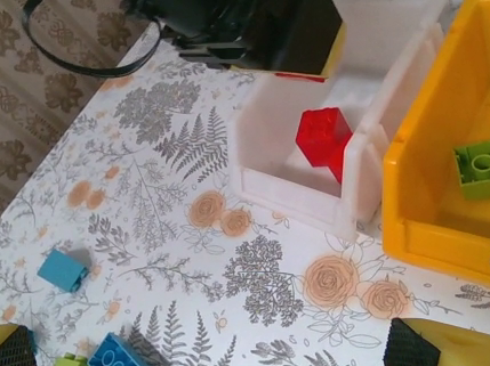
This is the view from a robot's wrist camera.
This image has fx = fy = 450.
Which of right or left would make the claim 'the red lego at <323, 132> isn't on the gripper's ___' a lie, judging by the camera view?
right
Does the white container at <395, 35> come after or before the image centre in a left-to-right scan?
after
